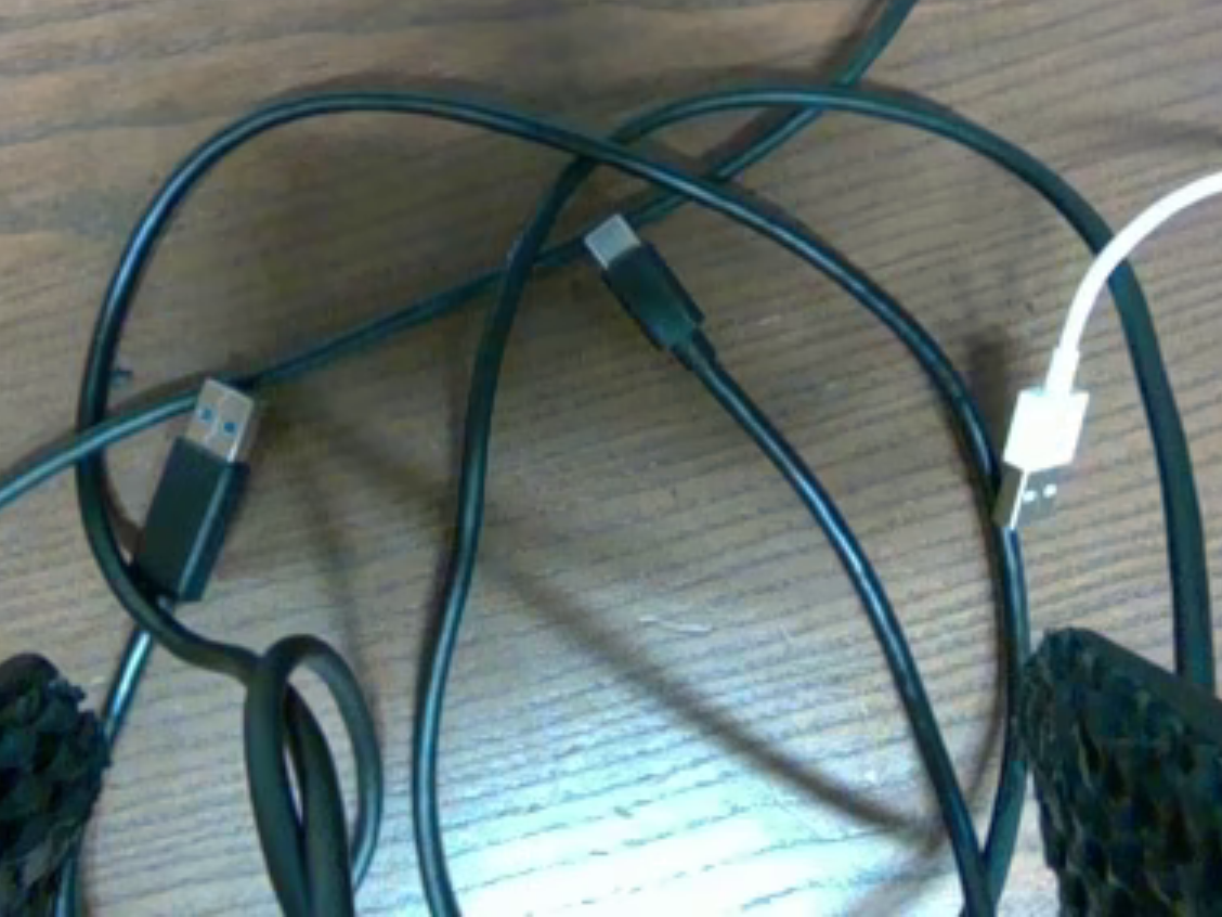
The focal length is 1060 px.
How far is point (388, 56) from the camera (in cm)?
21.4
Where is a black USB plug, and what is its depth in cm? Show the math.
Position in the image: (199, 489)
Edges: (159, 592), (236, 392)
Apparent size = √((236 − 159)² + (592 − 392)²) = 214 px
Actual size ≈ 3.8 cm
Depth = focal length × actual size ÷ apparent size = 1060 × 3.8 ÷ 214 = 18.8 cm
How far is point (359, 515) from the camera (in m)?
0.200
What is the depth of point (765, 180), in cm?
21.1
